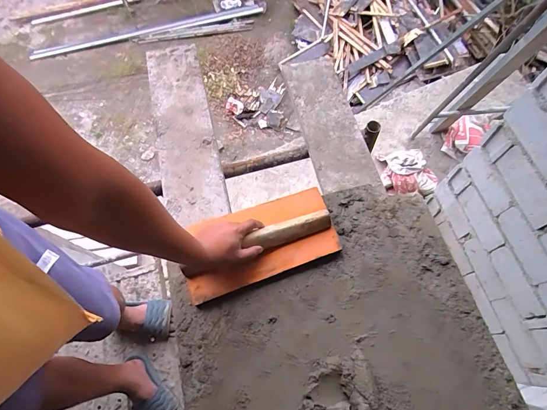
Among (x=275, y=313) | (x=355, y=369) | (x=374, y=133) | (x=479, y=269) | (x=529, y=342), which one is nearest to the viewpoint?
(x=355, y=369)

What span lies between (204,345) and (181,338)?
0.047 m

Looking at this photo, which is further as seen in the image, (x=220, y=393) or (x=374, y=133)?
(x=374, y=133)

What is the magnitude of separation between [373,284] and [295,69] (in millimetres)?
667

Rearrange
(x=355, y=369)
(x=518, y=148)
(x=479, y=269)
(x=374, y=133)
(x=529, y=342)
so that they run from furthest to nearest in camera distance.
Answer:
(x=479, y=269) > (x=529, y=342) > (x=518, y=148) > (x=374, y=133) > (x=355, y=369)

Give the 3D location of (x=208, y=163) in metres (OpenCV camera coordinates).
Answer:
(-0.162, -0.105, 0.844)

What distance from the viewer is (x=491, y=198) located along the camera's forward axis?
1.786 m

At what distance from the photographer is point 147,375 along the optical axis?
1.043m

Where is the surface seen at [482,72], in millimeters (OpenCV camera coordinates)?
(1265, -804, 1899)

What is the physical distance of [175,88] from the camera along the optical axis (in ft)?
3.128

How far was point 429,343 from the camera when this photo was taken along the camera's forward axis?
63.0 cm

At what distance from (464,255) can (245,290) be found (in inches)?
77.64

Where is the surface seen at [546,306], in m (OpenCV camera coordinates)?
(1.443, 0.538, 1.631)

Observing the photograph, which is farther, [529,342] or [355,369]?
[529,342]

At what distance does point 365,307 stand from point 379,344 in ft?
0.243

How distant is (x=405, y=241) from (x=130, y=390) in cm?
86.4

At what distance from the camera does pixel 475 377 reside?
1.977 ft

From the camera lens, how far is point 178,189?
820 millimetres

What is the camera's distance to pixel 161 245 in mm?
495

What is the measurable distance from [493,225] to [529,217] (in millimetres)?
284

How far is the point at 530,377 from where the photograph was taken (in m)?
1.844

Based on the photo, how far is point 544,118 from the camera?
135.2cm

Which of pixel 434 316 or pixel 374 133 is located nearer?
pixel 434 316
